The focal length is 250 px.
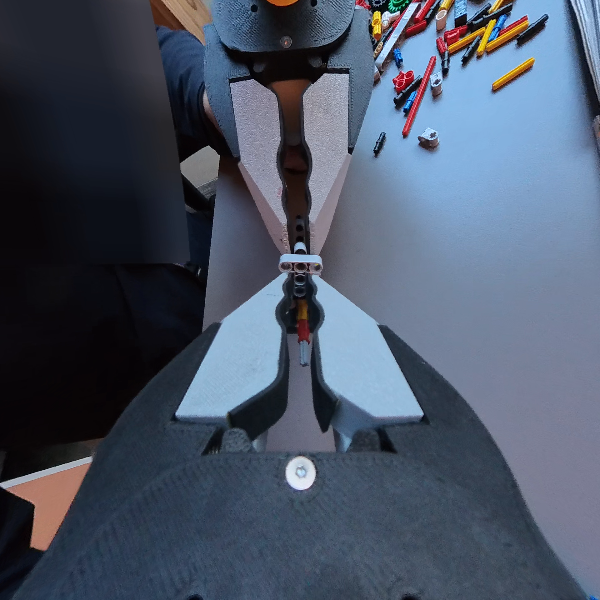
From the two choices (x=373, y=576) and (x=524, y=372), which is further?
(x=524, y=372)

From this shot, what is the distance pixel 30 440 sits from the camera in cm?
26.7

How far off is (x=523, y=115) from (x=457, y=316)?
140 millimetres

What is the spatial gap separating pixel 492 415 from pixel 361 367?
0.427 ft

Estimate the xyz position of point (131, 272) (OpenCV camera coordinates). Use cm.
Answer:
(-20.3, -3.4, 30.4)

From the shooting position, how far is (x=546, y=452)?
0.137 meters

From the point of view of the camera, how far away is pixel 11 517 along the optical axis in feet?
0.699

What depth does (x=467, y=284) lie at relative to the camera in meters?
0.168

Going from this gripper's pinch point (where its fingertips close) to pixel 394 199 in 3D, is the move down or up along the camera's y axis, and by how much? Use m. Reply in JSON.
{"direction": "up", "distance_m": 0.067}

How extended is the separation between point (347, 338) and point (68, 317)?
29.6 cm

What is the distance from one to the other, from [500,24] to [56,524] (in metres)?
2.788

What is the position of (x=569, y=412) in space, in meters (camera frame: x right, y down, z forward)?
(0.145, 0.060, 0.135)

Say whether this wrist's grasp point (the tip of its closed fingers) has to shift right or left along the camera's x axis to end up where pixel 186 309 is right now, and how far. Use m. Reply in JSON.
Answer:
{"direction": "left", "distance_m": 0.159}

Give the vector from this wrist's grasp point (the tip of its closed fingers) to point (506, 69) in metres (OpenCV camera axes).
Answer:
(0.144, -0.147, 0.023)

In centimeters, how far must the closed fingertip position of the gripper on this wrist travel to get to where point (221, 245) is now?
18.4

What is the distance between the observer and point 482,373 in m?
0.157

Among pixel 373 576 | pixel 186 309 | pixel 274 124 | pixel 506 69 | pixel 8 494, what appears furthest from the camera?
pixel 186 309

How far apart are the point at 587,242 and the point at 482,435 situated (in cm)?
15.7

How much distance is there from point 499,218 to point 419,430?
16.8 centimetres

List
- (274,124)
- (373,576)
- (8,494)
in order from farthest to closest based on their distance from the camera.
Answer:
(8,494) → (274,124) → (373,576)

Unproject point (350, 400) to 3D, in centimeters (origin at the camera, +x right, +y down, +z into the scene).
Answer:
(1.4, 2.7, 6.8)

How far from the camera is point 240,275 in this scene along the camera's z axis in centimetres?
27.7

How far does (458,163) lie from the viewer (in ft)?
0.599

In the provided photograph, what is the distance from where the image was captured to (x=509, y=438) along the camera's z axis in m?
0.145

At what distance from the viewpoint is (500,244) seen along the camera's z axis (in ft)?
0.532

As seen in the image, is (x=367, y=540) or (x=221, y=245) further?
(x=221, y=245)

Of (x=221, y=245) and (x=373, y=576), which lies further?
(x=221, y=245)
